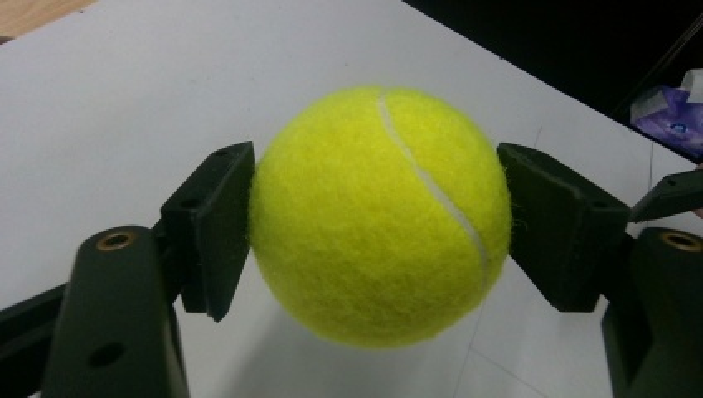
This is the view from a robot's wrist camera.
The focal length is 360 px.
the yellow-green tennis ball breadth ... 7 centimetres
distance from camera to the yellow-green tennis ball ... 8 centimetres
